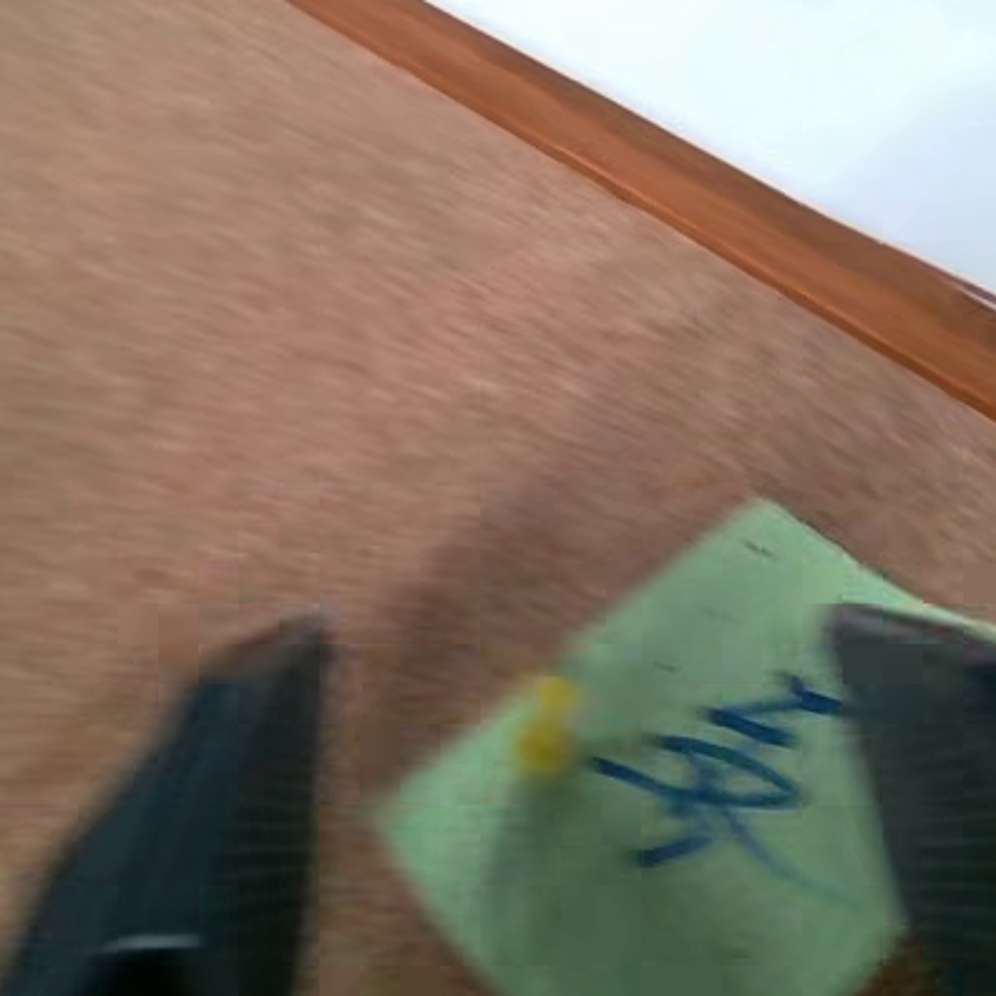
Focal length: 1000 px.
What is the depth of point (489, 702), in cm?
12.2
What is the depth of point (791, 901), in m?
0.11
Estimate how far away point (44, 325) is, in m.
0.17
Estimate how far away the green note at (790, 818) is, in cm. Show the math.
Actual size ≈ 5.0 cm
Opposite edges: (613, 608), (897, 945)
Size in pixels = √((897 - 613)² + (945 - 608)²) = 441 px
Depth = focal length × actual size / size in pixels = 1000 × 5.0 / 441 = 11.3 cm
